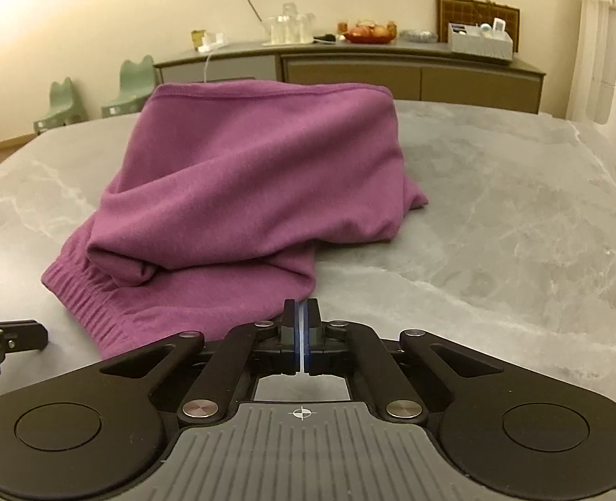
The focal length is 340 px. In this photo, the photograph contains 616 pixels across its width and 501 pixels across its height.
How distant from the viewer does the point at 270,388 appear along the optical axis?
5.79 inches

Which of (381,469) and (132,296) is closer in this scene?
(381,469)

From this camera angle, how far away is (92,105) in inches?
78.58

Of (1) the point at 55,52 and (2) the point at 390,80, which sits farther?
(1) the point at 55,52

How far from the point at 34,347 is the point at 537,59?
2097 millimetres

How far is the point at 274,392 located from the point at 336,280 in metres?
0.094

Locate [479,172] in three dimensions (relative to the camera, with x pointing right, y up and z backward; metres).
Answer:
(0.184, 0.081, -0.329)

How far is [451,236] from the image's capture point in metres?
0.248

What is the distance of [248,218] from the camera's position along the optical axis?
0.681 feet

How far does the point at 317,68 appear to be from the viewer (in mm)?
1303

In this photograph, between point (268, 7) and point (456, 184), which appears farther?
point (268, 7)

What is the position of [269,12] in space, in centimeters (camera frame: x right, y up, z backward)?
(-20.2, 122.8, -146.9)

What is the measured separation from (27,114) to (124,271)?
3256 mm

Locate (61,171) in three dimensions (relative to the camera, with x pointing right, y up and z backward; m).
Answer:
(-0.376, 0.116, -0.416)

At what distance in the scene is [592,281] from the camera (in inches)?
7.89

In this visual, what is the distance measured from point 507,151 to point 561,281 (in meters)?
0.235

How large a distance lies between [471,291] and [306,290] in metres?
0.107

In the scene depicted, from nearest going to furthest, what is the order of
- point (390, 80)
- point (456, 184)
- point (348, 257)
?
1. point (348, 257)
2. point (456, 184)
3. point (390, 80)

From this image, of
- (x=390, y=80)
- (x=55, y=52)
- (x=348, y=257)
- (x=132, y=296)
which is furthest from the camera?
(x=55, y=52)

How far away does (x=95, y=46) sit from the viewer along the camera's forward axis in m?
1.673

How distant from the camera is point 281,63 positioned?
1.332m

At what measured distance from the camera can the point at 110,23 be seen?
5.127 feet

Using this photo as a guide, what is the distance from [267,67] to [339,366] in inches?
59.87
